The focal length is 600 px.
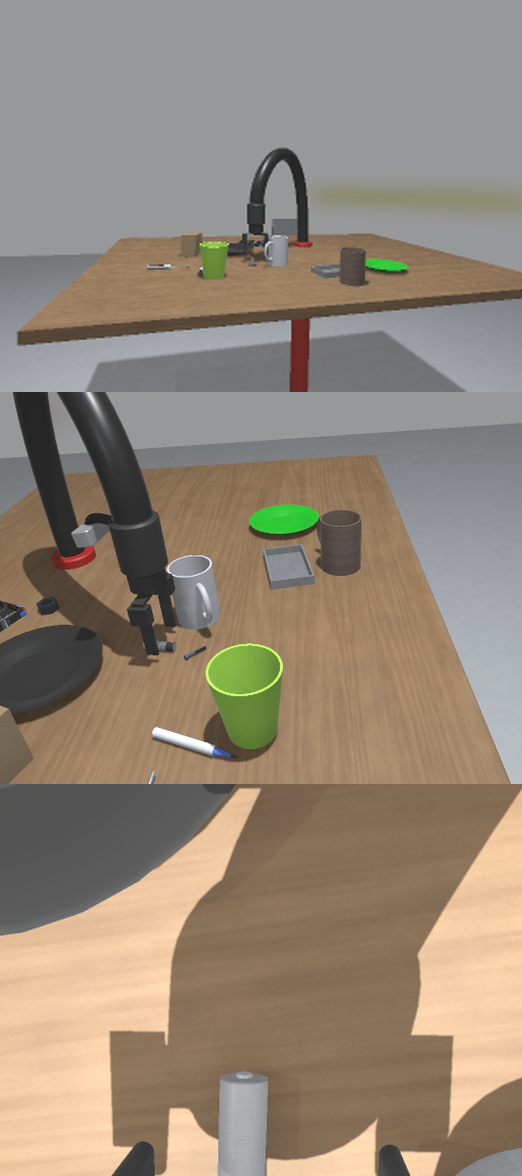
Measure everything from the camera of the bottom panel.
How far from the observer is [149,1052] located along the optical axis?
186 mm

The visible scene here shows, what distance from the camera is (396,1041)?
0.588ft

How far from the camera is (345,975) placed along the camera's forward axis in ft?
0.587

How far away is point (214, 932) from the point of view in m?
0.181

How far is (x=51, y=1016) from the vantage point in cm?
18.7

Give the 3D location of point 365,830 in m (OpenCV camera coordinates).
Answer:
(0.031, -0.044, 0.175)

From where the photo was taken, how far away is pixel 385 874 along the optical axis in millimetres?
176

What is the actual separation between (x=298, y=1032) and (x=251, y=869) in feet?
0.167

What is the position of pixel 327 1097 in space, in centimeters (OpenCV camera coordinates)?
(2.1, 3.6, 18.2)

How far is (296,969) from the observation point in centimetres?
18.0

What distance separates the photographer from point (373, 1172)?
0.602ft

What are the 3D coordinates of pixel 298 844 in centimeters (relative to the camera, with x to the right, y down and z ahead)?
(1.1, -4.0, 17.7)

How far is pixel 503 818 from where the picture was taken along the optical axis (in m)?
0.172
